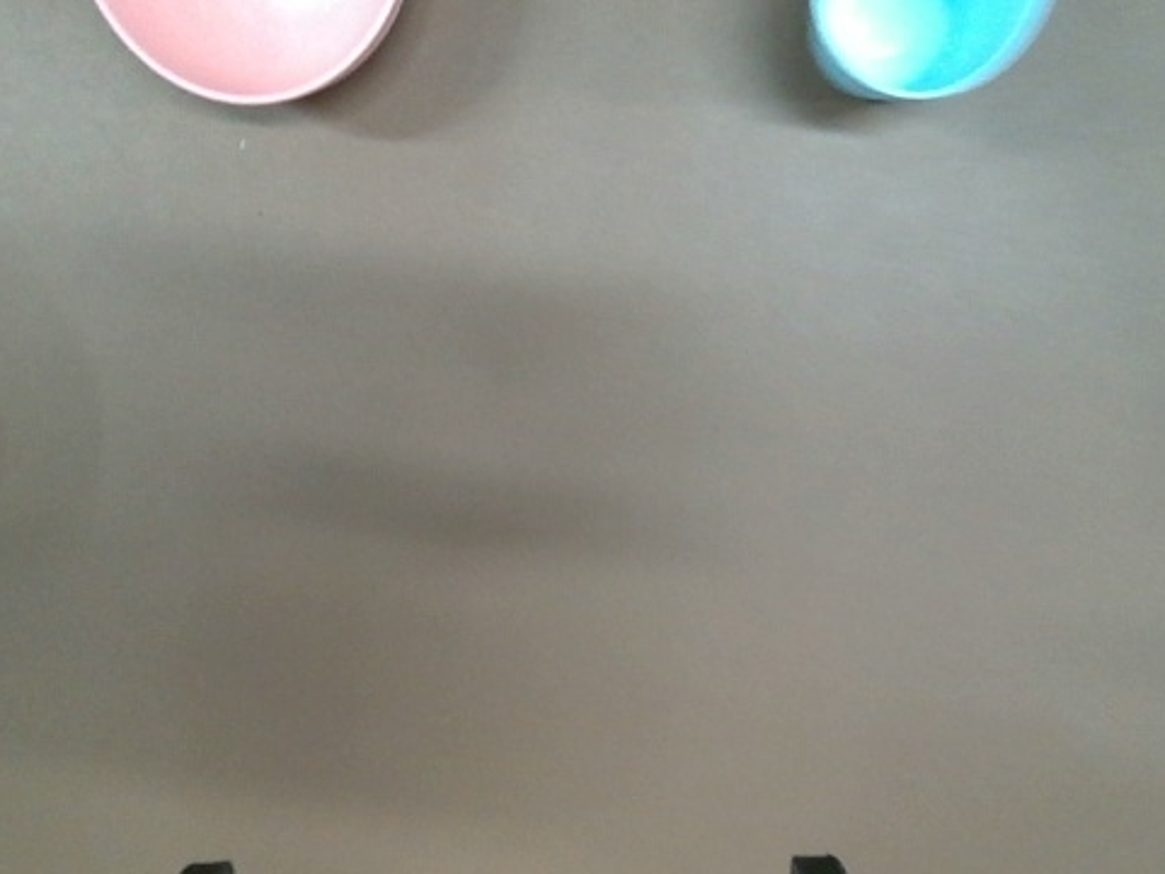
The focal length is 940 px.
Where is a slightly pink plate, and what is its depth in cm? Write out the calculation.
Location: (238, 23)
Edge pixels: (110, 24), (391, 24)
Apparent size = 391 - 110 = 281 px
Physical size ≈ 11.5 cm
Depth = focal length * physical size / apparent size = 940 * 11.5 / 281 = 38.5 cm
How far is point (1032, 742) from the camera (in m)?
0.472
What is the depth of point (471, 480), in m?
0.464
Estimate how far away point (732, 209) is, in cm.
41.6
